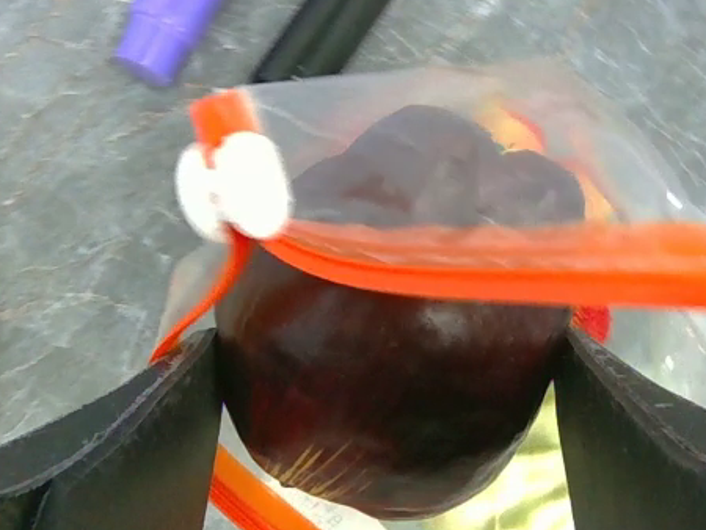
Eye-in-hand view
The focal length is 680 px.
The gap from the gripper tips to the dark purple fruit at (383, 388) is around 3.5 cm.
